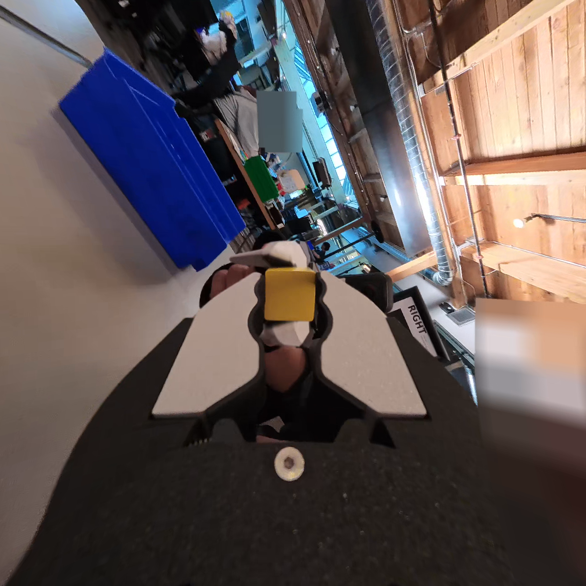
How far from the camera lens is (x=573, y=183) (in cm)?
207.4

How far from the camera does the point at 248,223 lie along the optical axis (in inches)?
142.67

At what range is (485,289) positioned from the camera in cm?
382.6

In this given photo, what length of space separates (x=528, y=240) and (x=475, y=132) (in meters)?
1.598

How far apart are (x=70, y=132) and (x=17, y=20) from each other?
0.169 metres

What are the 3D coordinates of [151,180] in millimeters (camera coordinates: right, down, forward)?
(-211, -168, 367)

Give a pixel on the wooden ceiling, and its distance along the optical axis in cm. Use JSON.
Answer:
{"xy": [507, 127], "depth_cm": 282.9}

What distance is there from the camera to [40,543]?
4.2 centimetres

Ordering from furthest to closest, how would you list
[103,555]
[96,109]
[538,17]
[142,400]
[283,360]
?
[538,17] → [283,360] → [96,109] → [142,400] → [103,555]

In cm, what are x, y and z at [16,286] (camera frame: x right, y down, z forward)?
(-22.4, -0.6, 19.9)

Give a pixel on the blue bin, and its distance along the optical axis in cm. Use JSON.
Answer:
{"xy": [149, 171], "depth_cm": 36.1}

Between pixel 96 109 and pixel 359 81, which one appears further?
pixel 359 81

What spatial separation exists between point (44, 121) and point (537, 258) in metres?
4.512

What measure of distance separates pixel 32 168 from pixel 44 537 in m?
0.359

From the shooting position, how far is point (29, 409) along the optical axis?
0.571 feet

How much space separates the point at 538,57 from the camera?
224.8 cm

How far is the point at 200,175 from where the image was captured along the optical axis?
54.3cm

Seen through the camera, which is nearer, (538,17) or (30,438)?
(30,438)

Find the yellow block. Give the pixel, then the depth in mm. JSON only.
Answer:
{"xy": [289, 294], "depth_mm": 138}

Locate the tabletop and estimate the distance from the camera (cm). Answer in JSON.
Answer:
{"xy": [47, 253], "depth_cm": 23.4}

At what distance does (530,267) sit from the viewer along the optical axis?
3.113 metres
